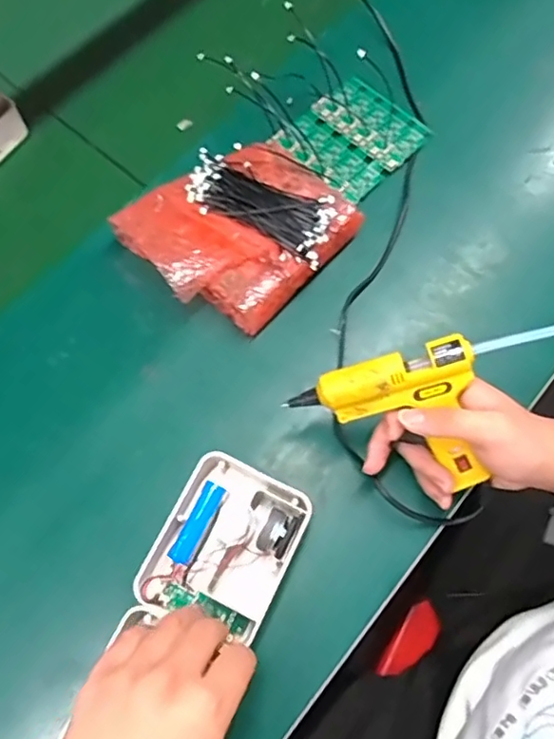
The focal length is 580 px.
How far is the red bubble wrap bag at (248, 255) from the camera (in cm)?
57.1
